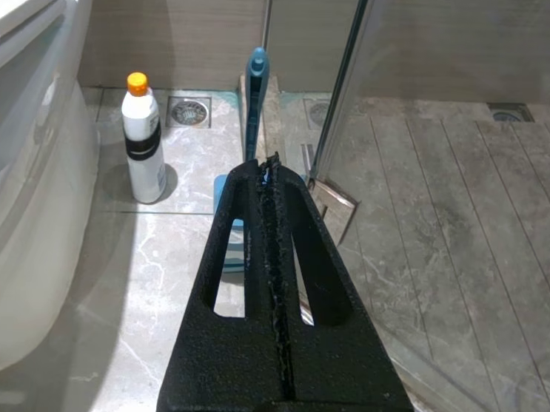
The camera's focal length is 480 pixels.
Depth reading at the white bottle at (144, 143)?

0.716 metres.

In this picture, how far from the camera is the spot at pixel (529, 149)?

0.384 metres.

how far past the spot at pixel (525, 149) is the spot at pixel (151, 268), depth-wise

0.359 metres.

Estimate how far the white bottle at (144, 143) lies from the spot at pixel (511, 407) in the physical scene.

0.581 metres.

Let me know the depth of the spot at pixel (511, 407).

0.567 metres.

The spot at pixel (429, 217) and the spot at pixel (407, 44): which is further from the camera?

The spot at pixel (429, 217).

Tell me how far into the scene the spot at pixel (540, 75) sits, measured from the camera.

0.352 metres.

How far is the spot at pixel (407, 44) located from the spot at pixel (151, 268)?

0.520 metres.

